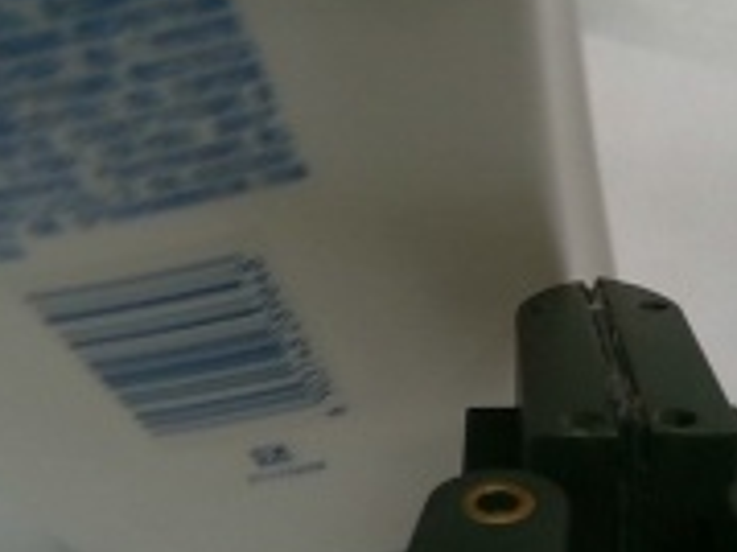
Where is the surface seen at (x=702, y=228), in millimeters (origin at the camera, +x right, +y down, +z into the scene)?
(65, -9, 166)

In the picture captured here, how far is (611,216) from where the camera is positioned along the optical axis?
0.174 m

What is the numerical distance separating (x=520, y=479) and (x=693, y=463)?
1.5cm

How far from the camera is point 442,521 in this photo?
0.068 meters

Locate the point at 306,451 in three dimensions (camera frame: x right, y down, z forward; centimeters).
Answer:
(-0.6, 2.0, 10.2)

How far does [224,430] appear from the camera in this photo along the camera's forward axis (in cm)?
11.9

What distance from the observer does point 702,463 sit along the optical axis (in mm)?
72

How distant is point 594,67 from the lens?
0.199 meters

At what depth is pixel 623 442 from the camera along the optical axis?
7.4cm

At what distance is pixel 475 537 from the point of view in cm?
6.6

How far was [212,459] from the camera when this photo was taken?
124mm

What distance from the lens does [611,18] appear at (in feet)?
0.677

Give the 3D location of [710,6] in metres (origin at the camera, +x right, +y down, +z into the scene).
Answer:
(0.080, -0.064, 0.202)
